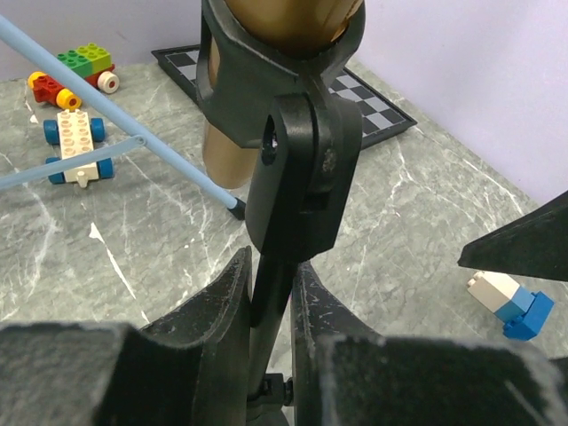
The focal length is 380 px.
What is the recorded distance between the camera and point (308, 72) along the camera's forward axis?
0.281 ft

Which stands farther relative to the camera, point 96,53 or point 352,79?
point 352,79

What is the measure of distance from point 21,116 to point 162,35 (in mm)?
244

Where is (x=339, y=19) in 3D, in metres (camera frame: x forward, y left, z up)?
(0.083, -0.012, 0.042)

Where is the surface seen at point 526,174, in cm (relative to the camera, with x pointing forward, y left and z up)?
(64.8, -42.0, 6.7)

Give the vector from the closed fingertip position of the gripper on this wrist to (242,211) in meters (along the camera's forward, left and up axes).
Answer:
(0.284, 0.043, 0.020)

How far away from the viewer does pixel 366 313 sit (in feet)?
1.314

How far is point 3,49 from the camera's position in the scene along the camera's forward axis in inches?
19.02

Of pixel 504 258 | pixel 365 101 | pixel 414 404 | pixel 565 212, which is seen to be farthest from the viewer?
pixel 365 101

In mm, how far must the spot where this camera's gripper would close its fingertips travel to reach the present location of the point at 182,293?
246

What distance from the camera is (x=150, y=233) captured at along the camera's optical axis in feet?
1.326

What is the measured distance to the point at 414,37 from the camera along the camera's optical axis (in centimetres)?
72.7

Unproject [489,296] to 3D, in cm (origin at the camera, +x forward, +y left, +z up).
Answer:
(43.6, -23.8, -9.7)

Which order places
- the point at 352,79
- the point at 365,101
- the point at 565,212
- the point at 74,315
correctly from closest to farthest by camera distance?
the point at 565,212
the point at 74,315
the point at 365,101
the point at 352,79

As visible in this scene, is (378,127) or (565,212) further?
(378,127)

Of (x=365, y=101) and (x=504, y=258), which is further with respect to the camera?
(x=365, y=101)

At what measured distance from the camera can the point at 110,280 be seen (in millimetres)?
360

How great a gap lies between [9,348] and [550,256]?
0.725 ft

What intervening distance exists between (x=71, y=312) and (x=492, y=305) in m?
0.439

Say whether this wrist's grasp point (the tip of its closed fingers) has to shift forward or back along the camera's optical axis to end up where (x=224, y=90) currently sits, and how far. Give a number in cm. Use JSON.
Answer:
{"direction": "back", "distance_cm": 5.4}

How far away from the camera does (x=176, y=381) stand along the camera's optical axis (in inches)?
1.91

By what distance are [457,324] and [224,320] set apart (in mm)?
407

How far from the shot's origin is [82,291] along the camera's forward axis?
34.7 cm

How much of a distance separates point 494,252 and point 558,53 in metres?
0.536

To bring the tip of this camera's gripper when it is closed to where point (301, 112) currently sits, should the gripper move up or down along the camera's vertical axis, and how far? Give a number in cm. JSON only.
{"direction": "up", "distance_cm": 3.9}

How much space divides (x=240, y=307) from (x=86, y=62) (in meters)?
0.516

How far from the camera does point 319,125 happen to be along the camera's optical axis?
3.08 inches
